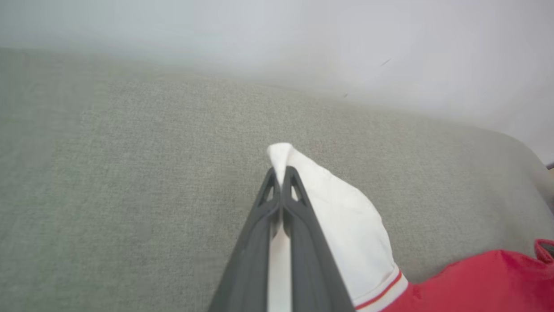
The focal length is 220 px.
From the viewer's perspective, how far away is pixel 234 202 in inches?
6.77

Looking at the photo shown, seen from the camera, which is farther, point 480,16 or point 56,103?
point 480,16

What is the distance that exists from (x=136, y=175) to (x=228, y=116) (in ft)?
0.324

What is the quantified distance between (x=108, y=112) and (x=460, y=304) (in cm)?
34.1

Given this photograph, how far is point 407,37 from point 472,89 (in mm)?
267

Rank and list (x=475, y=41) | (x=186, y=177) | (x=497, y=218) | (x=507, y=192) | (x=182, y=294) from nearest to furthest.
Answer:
(x=182, y=294)
(x=186, y=177)
(x=497, y=218)
(x=507, y=192)
(x=475, y=41)

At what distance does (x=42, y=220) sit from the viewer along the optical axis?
13.3 centimetres

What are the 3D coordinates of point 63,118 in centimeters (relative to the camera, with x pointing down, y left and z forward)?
(-3.0, 17.5, 17.3)

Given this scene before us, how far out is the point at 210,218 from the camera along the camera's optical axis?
16.1 cm

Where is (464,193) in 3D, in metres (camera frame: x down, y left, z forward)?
(0.047, -0.233, 0.265)

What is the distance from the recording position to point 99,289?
4.89 inches

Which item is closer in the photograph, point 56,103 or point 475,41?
point 56,103

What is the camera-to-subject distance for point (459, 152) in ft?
1.050

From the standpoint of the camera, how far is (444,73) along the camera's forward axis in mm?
446

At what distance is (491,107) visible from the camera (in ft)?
1.803

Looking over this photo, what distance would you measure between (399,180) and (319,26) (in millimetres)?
261

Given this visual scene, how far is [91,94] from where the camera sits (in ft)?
0.638

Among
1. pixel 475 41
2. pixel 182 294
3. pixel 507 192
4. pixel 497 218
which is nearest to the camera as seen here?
pixel 182 294

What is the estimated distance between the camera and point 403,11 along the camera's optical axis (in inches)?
12.90

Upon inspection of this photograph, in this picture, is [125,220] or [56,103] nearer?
[125,220]

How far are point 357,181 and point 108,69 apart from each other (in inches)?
10.98

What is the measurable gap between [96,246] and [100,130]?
9.3cm

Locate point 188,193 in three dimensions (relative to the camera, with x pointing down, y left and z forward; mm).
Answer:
(28, 67, 166)
